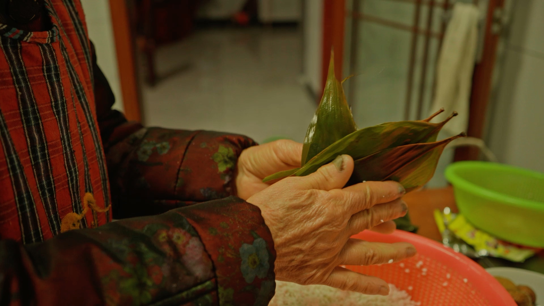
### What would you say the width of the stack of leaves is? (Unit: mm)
150

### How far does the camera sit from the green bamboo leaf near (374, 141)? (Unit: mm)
614

